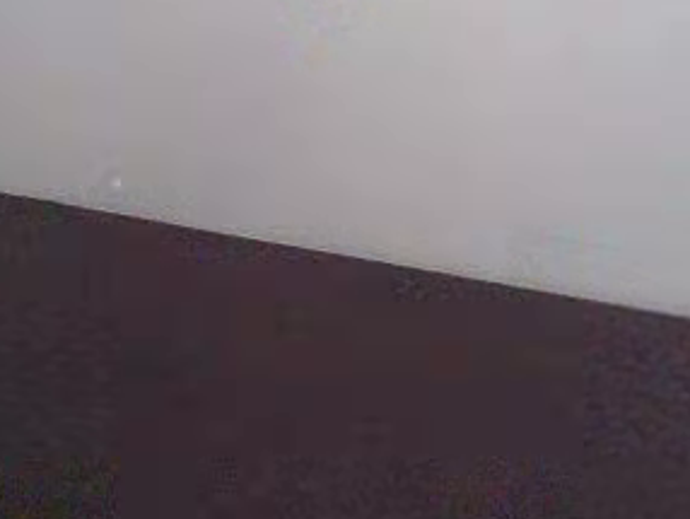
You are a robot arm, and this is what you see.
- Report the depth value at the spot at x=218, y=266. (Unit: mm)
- 396 millimetres
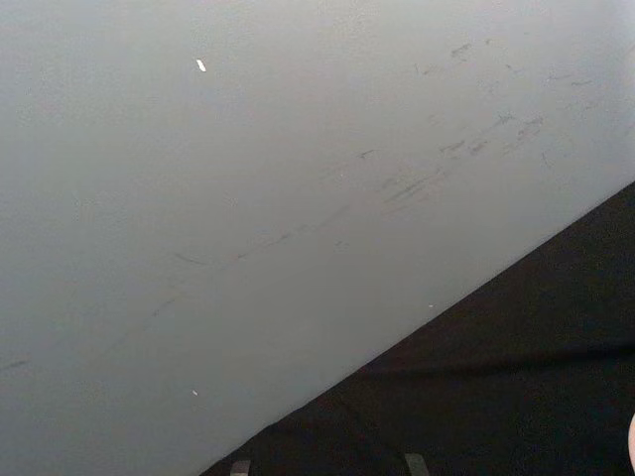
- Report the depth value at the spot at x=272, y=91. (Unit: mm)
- 367 millimetres
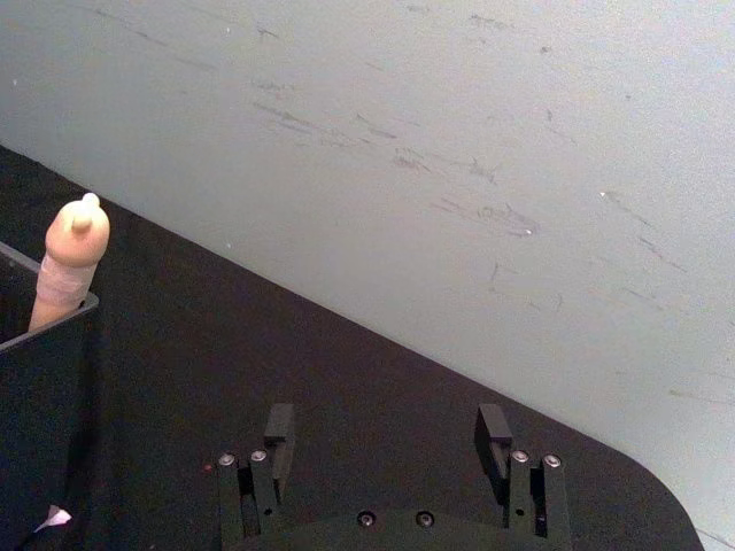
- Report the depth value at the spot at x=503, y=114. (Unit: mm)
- 358 millimetres
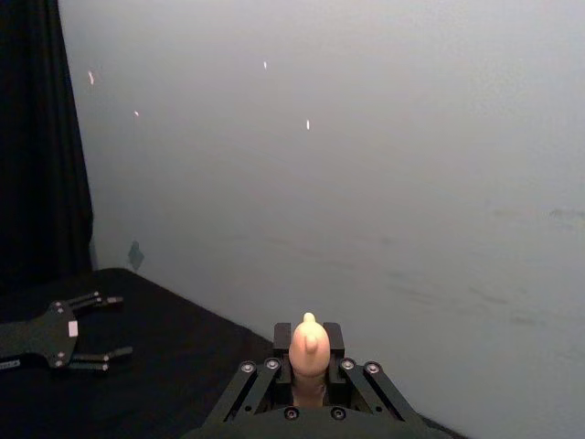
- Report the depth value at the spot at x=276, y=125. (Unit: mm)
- 532 millimetres
